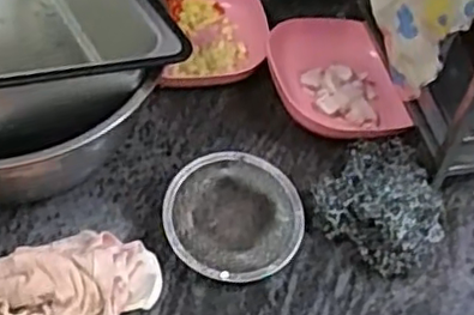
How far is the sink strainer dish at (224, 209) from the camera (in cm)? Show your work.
Endpoints: (161, 218), (305, 219)
True size ≈ 11.4 cm
Size in the image = sqrt((305 - 161)^2 + (219 - 218)^2) = 144 px
Focal length ≈ 740 px
Depth = focal length * true size / size in the image = 740 * 11.4 / 144 = 58.6 cm
